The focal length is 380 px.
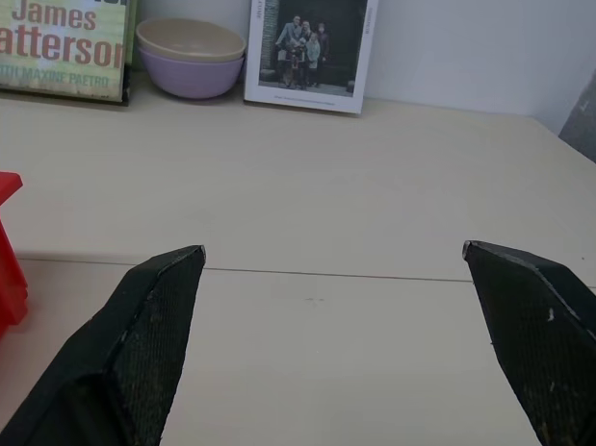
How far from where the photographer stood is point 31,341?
198mm

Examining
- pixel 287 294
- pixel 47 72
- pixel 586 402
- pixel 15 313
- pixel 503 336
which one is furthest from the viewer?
pixel 47 72

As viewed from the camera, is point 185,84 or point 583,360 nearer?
point 583,360

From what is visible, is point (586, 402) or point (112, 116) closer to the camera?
point (586, 402)

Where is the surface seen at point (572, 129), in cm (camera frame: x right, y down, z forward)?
(48.2, -16.5, 65.6)

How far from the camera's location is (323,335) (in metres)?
0.230

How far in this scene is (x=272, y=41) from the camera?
493 mm

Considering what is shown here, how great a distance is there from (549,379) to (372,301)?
7.64 inches

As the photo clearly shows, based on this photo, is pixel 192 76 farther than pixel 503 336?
Yes

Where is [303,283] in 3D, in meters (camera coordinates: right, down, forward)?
(0.004, 0.042, 0.264)

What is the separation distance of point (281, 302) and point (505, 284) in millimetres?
177

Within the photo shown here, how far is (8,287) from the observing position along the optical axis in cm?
19.3

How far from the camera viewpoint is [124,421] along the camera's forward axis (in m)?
0.060

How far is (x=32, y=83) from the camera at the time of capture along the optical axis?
1.335 ft

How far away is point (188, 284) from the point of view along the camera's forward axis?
91 millimetres

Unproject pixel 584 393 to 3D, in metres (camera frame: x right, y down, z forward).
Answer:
(0.046, 0.028, 0.060)

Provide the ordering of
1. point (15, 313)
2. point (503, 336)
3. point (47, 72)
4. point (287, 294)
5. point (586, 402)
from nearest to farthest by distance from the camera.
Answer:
point (586, 402) < point (503, 336) < point (15, 313) < point (287, 294) < point (47, 72)

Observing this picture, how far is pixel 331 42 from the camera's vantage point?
50.7cm

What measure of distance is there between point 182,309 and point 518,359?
0.238ft

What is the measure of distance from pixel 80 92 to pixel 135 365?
1.461 ft

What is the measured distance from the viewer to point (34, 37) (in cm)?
40.6

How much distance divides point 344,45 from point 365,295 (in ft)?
1.257

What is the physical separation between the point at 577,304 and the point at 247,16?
0.590 m
